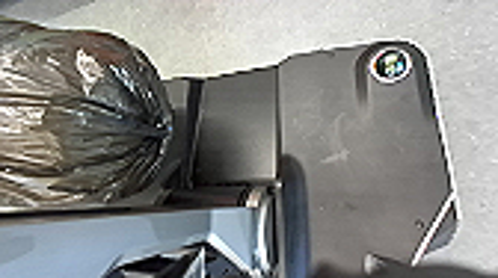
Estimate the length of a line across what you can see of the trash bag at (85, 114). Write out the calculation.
Physical size ≈ 19.5 cm
Opposite edges: (85, 31), (85, 199)
Size in the image = 199 - 31 = 168 px
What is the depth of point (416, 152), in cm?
36.2
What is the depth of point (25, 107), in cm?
26.3
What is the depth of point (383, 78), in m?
0.396
